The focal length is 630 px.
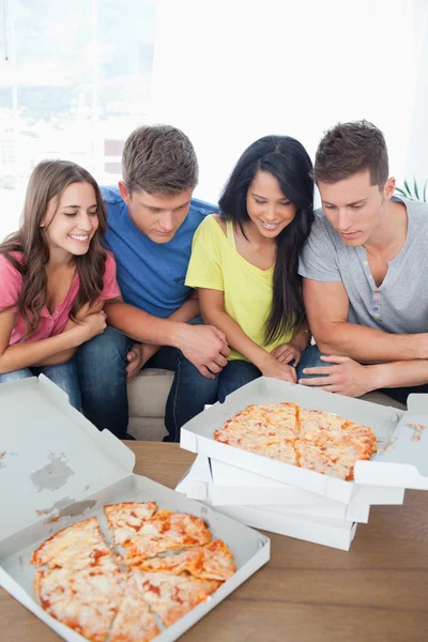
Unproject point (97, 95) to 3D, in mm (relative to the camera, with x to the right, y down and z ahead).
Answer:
(-707, -1372, 3863)

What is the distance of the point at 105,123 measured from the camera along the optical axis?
3916 millimetres

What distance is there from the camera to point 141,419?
2086mm

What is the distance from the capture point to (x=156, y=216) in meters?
1.82

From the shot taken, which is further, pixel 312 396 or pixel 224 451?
pixel 312 396

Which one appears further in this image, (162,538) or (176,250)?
(176,250)

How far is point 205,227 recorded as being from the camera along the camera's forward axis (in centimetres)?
199

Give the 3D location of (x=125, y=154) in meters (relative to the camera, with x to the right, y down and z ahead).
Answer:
(-0.26, -0.48, 1.84)

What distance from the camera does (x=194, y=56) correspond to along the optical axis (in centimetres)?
363

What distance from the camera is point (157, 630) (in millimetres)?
860

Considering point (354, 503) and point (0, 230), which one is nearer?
point (354, 503)

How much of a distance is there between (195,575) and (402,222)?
127 cm

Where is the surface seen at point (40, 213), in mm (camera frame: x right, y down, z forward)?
(-480, -297, 1751)

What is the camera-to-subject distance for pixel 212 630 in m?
0.88

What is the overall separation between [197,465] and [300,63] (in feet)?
10.2

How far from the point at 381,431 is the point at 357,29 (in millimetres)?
3034

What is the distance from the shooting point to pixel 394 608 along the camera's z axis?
0.94 metres

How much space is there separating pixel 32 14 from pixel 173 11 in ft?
2.82

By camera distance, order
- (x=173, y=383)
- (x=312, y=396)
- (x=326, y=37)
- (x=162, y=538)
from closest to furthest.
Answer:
1. (x=162, y=538)
2. (x=312, y=396)
3. (x=173, y=383)
4. (x=326, y=37)

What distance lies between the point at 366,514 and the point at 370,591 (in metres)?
0.12

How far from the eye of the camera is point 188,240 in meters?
2.05

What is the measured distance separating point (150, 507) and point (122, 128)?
10.6 feet

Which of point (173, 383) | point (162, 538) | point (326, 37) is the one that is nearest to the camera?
point (162, 538)
